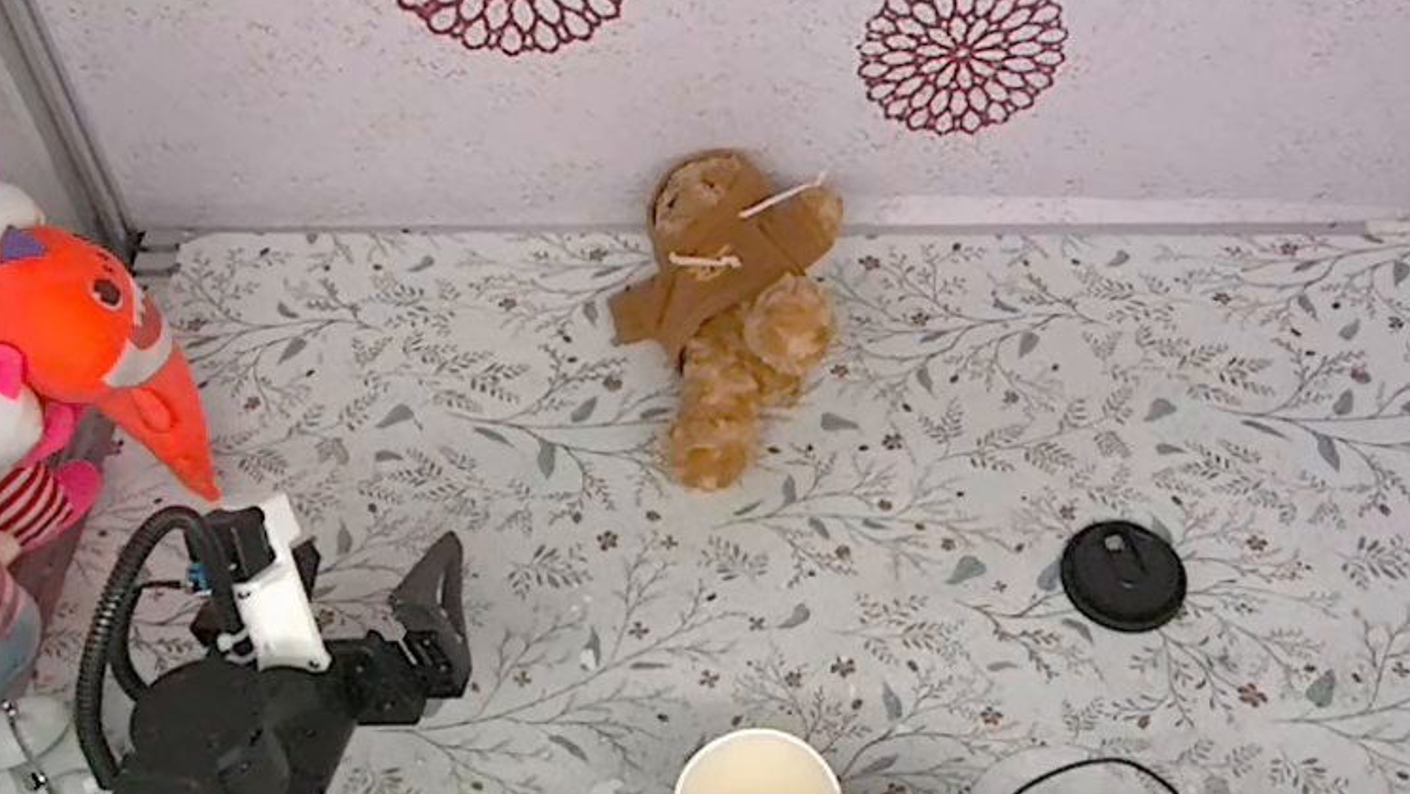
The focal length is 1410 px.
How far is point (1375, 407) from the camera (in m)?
1.123
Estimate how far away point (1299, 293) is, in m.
1.205
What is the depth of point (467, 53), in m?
1.139
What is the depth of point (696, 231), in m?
1.118
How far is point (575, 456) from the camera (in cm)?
109.3
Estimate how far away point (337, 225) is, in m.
1.262
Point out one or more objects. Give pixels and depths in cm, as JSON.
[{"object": "black cup lid", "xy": [1121, 575], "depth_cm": 100.7}, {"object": "brown teddy bear plush", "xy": [732, 282], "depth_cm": 109.1}]
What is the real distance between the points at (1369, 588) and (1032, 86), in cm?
47.9
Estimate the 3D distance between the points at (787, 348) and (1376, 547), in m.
0.467
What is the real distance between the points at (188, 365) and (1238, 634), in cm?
83.7
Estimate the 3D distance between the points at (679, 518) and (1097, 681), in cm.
32.0
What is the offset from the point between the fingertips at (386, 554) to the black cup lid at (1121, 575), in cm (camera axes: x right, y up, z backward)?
47.8, -4.2, -20.1
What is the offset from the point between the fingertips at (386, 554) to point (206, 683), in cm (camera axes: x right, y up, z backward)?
-3.5, -3.2, 18.4
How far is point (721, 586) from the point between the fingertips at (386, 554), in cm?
28.9
